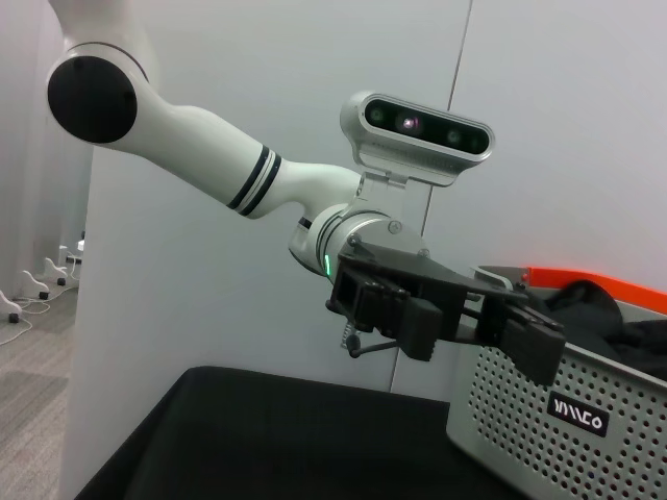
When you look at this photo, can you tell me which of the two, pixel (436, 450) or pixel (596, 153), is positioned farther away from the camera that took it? Pixel (596, 153).
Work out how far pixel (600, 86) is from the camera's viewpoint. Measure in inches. 29.8 in.
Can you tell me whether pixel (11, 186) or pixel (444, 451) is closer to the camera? Pixel (444, 451).
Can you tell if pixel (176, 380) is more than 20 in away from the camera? Yes.
